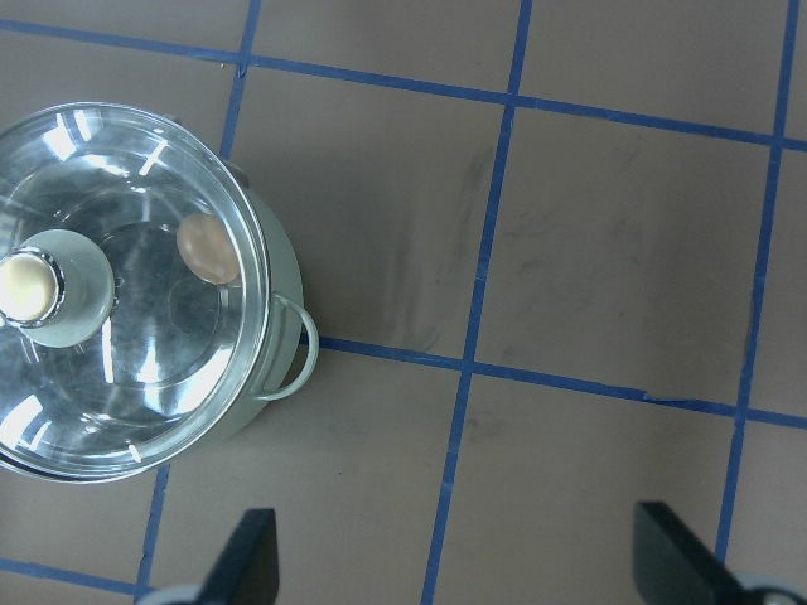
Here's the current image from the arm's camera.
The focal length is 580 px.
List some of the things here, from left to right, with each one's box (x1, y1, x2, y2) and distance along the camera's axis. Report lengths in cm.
clear glass lid: [0, 103, 270, 479]; 42.9 cm
brown potato: [177, 213, 240, 285]; 43.6 cm

